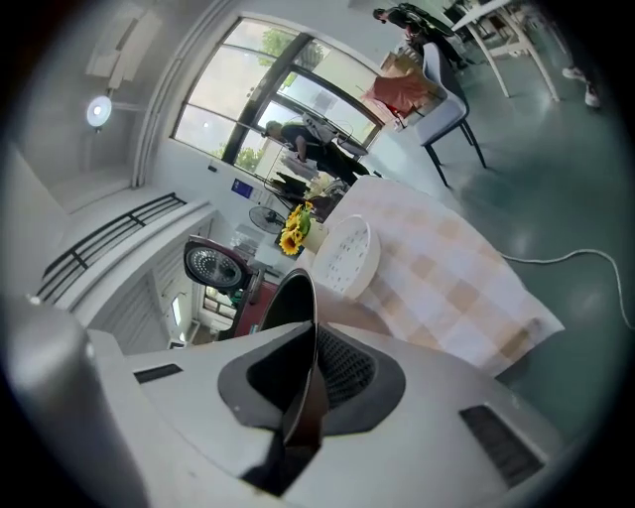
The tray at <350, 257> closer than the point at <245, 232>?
Yep
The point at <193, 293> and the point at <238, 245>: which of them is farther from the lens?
The point at <193, 293>
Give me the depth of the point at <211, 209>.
9.6 feet
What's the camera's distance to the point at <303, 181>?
9.3 feet
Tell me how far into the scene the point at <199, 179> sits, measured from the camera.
8.8 feet
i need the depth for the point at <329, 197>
9.6 feet
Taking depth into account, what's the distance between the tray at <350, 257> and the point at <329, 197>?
9.2 feet
